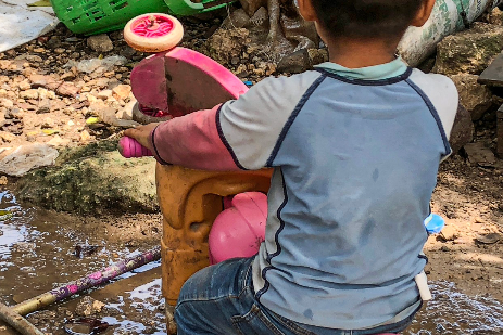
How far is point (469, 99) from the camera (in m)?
4.621
